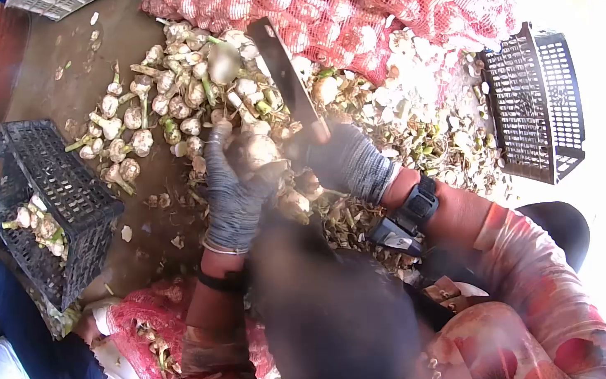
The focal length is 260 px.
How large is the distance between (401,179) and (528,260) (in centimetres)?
18.0

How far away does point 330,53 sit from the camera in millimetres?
428

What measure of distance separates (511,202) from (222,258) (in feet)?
2.910

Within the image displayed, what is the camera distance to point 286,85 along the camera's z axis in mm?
271

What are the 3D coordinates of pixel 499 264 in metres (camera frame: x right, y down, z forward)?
(0.219, 0.083, 0.212)

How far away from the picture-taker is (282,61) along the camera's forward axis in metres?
0.248

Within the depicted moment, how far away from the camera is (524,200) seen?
2.140 feet

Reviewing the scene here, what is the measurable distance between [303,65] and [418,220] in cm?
38.4

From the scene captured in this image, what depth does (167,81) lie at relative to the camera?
1.471 feet

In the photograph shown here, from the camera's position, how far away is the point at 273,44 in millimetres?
233

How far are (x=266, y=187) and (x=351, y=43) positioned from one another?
30.9 centimetres

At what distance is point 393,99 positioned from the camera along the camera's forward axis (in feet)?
1.641

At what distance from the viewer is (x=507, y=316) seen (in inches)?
5.92

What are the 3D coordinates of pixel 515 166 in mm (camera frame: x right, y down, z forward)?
(616, -74, 546)

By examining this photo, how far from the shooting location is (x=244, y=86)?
42.2 cm

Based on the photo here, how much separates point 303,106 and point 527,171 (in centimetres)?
66.8

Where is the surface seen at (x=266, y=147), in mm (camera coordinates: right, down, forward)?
(-43, -49, 293)

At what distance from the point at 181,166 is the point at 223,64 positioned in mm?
246
